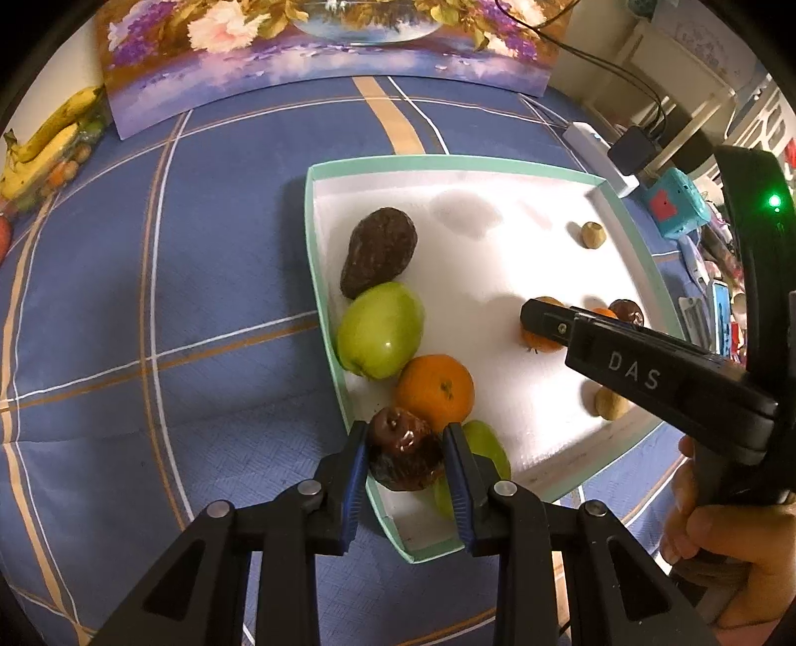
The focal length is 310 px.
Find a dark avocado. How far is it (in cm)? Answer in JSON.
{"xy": [379, 251], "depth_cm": 15.4}
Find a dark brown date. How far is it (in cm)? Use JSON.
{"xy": [406, 455], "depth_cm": 11.0}
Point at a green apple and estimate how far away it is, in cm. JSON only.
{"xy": [381, 331], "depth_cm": 13.3}
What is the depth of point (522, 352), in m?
0.185
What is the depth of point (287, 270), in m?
0.171
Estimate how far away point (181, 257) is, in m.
0.158
